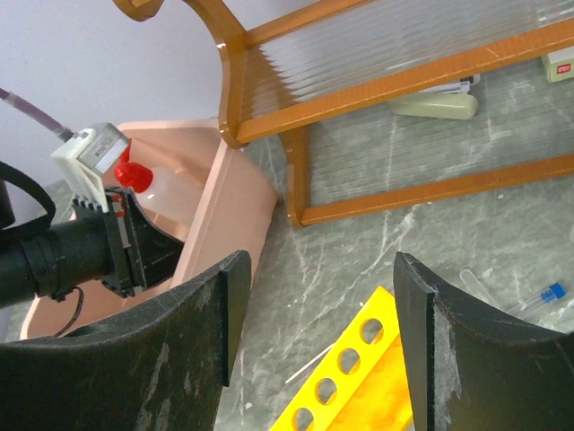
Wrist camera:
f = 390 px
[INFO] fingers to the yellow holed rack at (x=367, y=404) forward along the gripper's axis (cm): 1.7
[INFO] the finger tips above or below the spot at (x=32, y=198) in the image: below
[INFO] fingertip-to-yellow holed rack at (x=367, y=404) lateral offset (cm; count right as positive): +3.5
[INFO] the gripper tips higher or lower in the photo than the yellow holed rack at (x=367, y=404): higher
